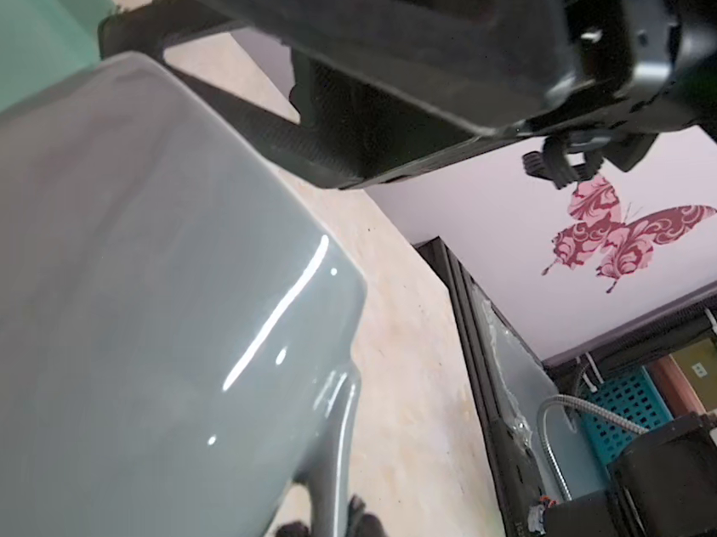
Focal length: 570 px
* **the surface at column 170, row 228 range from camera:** 65 millimeters
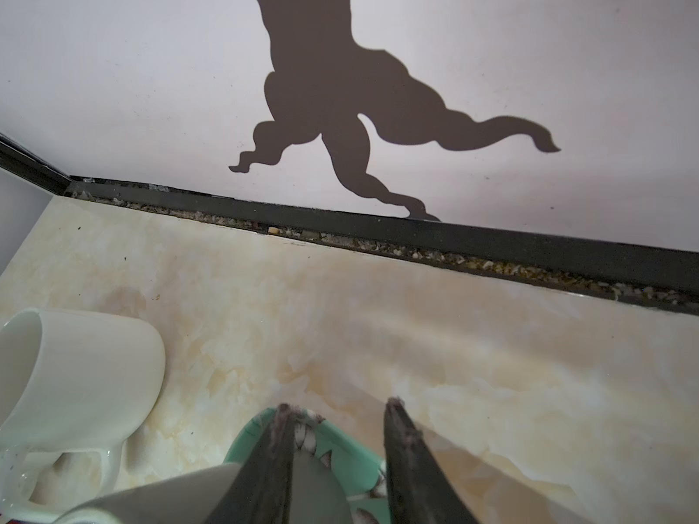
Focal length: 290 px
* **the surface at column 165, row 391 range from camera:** 239 millimeters
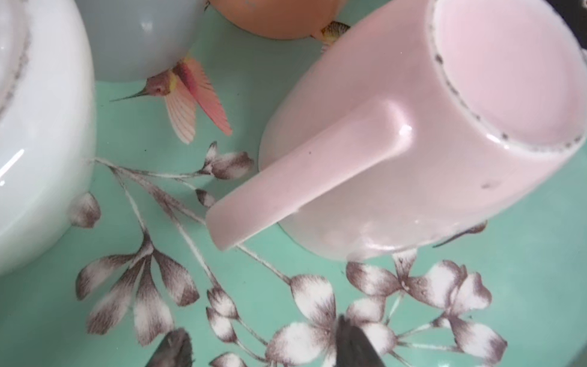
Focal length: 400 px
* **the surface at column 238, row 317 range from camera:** 170 millimeters
